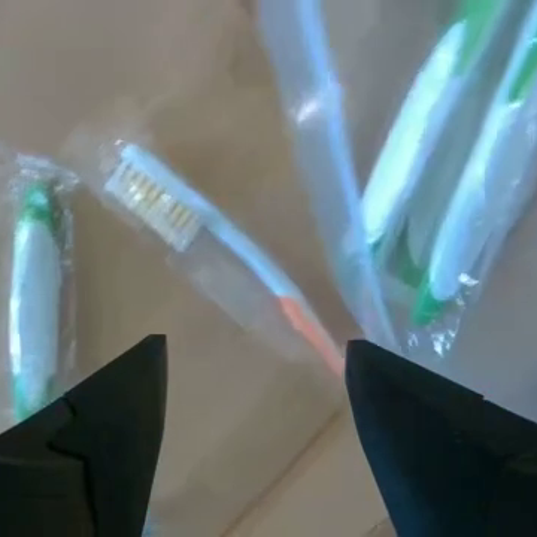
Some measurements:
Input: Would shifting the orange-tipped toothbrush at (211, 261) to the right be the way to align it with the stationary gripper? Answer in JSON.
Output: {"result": true}
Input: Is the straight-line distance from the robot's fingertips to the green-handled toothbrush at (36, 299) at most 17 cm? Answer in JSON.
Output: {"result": true}
